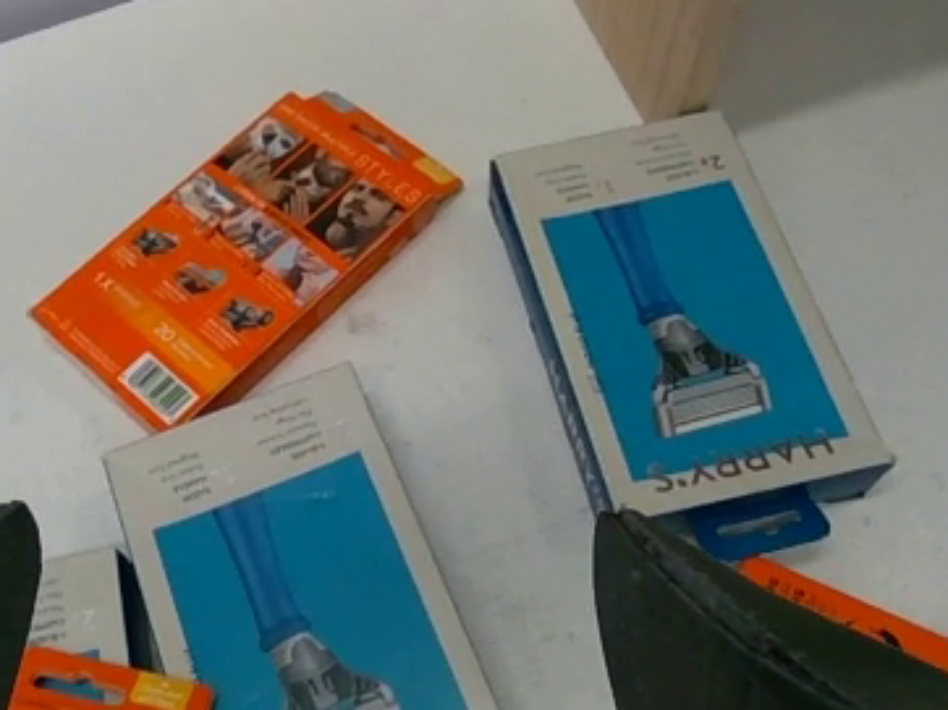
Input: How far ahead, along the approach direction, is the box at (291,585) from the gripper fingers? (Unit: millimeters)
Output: 117
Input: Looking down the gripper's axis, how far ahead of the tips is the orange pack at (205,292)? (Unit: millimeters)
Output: 256
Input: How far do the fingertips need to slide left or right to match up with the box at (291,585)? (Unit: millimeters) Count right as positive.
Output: -20
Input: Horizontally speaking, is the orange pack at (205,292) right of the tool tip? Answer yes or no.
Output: no
